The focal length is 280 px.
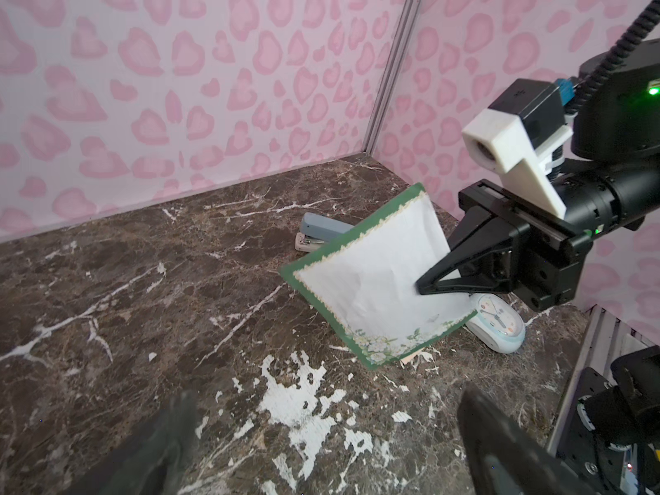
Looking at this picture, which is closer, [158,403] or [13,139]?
[158,403]

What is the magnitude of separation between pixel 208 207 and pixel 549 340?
0.717m

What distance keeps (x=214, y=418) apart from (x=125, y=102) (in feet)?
1.561

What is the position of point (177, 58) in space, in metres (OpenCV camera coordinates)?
(-0.258, -0.301, 0.467)

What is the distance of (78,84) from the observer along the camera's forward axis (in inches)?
15.90

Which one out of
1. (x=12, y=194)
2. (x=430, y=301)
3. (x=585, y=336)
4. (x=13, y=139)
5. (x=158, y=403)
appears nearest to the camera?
(x=430, y=301)

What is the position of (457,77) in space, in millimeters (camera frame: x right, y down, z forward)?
(326, -406, 711)

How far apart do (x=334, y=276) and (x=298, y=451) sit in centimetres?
23.3

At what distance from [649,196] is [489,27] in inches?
24.38

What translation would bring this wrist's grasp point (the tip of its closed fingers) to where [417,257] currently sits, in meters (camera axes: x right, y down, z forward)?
(0.072, -0.043, 0.127)

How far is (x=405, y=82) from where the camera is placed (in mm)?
810

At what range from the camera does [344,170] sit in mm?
805

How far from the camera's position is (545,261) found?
0.204 metres

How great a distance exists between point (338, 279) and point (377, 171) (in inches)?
26.77

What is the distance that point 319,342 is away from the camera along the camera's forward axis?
1.388ft

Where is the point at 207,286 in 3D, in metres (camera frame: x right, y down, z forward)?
(-0.199, 0.059, 0.448)

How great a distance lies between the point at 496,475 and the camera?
79 mm

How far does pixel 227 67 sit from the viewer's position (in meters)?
0.527

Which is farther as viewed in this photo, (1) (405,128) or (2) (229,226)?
(1) (405,128)

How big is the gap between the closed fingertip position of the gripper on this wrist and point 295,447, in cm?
29.1

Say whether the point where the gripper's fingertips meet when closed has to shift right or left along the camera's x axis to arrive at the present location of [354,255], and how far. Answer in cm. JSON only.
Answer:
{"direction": "right", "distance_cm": 2.0}

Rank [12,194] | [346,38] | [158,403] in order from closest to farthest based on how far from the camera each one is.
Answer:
[158,403] < [12,194] < [346,38]

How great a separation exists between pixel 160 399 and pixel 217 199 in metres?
0.379

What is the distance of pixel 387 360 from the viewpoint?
0.935 feet

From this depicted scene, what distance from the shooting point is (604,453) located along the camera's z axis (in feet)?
1.304

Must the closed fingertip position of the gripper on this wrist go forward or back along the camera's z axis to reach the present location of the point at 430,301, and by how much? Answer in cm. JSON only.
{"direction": "forward", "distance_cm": 15.6}

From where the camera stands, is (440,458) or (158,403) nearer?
(158,403)
